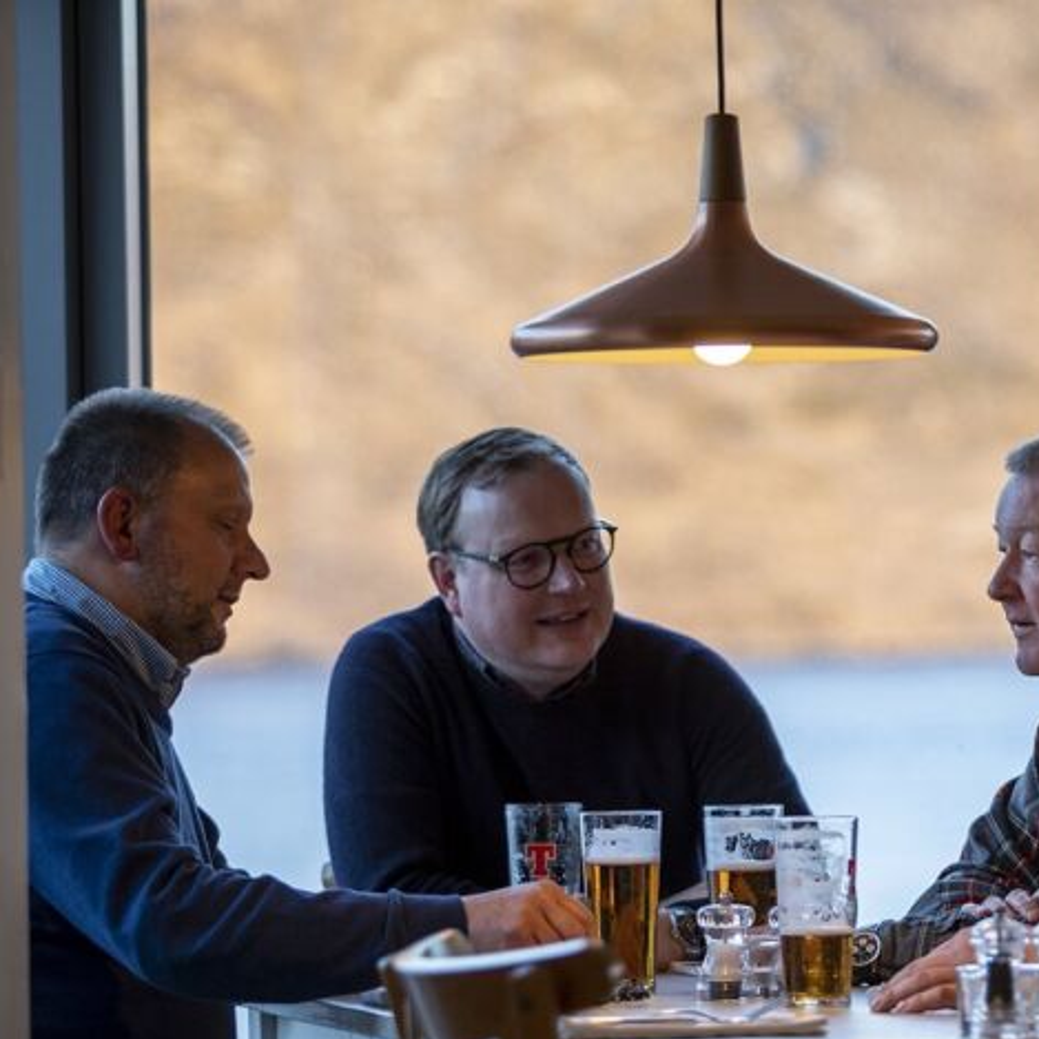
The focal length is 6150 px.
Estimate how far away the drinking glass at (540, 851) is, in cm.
657.8
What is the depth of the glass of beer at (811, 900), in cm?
610.2
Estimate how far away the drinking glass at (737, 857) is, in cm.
640.6
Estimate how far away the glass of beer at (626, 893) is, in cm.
636.3
